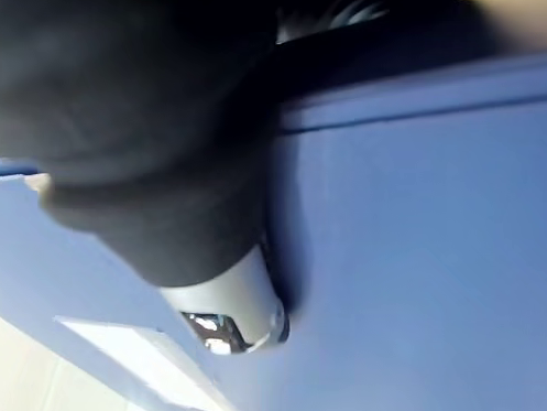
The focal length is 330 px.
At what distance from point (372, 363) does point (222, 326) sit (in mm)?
48

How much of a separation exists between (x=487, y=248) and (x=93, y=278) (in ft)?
0.440

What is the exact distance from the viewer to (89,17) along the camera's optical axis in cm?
4.6

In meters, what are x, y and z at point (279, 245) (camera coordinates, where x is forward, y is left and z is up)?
(0.082, -0.001, -0.010)

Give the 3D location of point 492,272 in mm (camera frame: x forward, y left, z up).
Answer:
(63, -41, -13)

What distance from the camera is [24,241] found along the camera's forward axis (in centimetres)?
13.1

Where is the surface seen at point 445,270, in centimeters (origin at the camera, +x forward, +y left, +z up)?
(6.5, -3.4, -1.3)

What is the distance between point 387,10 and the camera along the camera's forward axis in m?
0.070

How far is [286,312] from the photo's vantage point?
0.319ft

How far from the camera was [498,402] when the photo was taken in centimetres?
9.1

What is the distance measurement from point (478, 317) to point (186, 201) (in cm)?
6.6

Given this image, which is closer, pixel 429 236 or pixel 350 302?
pixel 429 236

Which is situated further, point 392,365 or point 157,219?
point 392,365

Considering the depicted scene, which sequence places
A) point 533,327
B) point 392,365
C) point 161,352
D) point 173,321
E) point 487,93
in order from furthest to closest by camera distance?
1. point 161,352
2. point 173,321
3. point 392,365
4. point 533,327
5. point 487,93

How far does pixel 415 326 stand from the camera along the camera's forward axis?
79 mm

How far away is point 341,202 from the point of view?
0.065m

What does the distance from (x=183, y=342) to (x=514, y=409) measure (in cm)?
12.3

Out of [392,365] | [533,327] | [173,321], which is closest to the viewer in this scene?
[533,327]

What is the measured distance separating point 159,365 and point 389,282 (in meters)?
0.158

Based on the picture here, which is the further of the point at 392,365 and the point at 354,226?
the point at 392,365

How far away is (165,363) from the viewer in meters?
0.174

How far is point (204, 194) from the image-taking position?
0.062m

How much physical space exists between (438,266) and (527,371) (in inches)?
1.68
